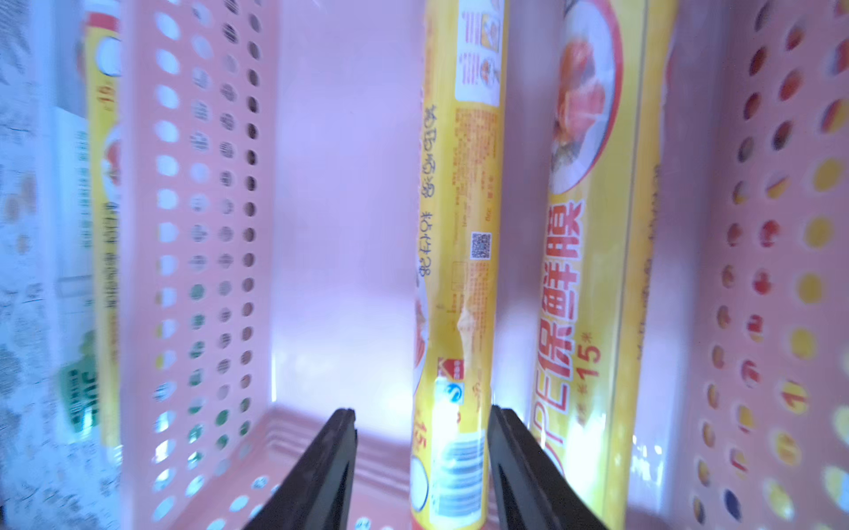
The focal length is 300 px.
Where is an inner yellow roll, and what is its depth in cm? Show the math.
Position in the image: (459, 230)
Opposite edges: (417, 263), (498, 266)
Size in the image = √((498 − 417)² + (266 − 263)²) = 81 px
Physical size ≈ 3.6 cm
Depth = focal length × physical size / size in the image = 300 × 3.6 / 81 = 13.3 cm
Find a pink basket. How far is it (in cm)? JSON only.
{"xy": [202, 230], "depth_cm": 16.2}
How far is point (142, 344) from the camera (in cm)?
14.0
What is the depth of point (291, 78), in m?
0.200
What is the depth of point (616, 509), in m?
0.119
